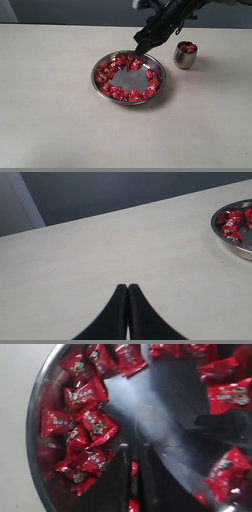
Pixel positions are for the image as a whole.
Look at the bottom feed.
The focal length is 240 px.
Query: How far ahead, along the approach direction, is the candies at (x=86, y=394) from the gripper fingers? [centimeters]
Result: 13.2 centimeters.
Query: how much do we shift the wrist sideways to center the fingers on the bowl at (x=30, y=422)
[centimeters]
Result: 10.0 centimeters left.
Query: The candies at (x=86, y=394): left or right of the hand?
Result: Left.
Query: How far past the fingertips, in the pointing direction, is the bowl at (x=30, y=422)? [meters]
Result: 0.112 meters.
